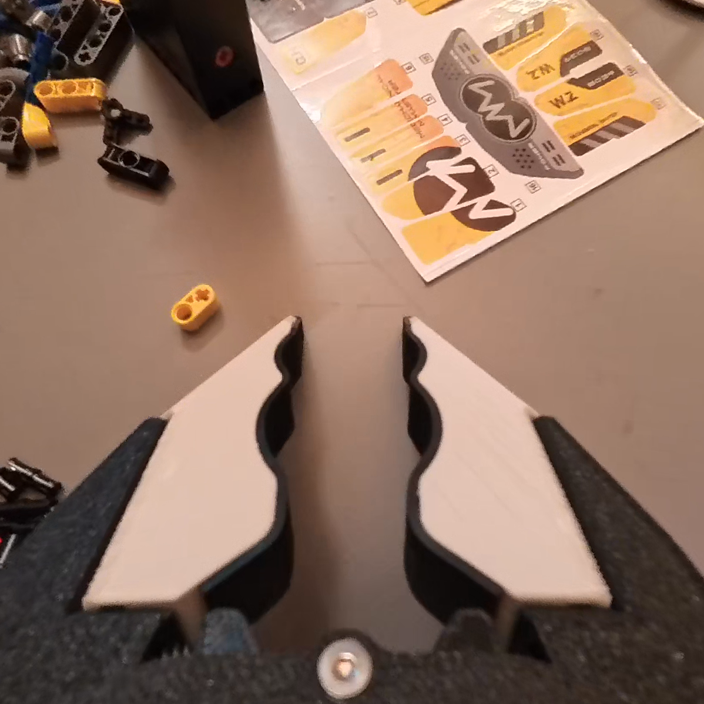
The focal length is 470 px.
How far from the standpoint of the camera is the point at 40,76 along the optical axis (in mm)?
177

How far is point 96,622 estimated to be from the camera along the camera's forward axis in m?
0.060

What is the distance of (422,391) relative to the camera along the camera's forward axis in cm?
10.2

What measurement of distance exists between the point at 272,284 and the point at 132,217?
56 millimetres

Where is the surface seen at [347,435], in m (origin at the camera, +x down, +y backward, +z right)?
(0.026, -0.146, -0.001)

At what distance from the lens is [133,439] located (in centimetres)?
8.9

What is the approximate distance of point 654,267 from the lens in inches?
6.49

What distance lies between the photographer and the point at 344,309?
159mm

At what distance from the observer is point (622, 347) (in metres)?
0.156

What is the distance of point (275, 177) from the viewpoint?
0.175 m

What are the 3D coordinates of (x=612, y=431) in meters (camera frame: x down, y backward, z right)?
(0.025, -0.147, 0.082)

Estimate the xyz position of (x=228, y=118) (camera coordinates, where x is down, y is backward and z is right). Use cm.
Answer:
(-8.7, -18.2, -4.6)

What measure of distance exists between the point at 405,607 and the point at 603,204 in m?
0.153

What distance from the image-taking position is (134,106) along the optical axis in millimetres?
183
